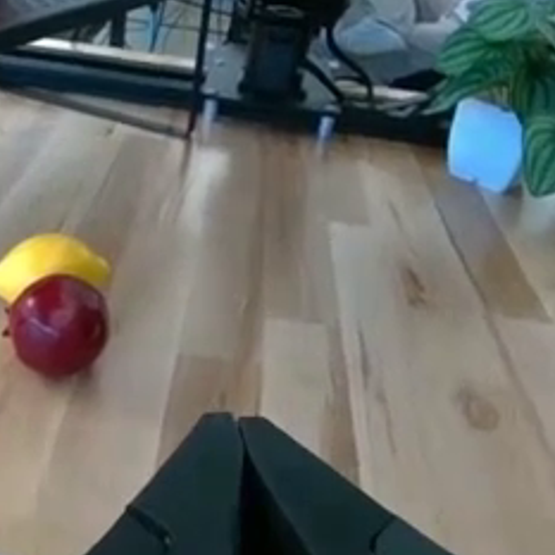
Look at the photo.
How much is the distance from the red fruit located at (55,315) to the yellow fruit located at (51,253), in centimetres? About 5.7 centimetres
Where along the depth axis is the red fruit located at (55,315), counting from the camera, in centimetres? About 35.5 centimetres
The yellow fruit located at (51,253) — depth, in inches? About 15.8 inches
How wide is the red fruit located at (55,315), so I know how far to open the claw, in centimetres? About 4.7 centimetres
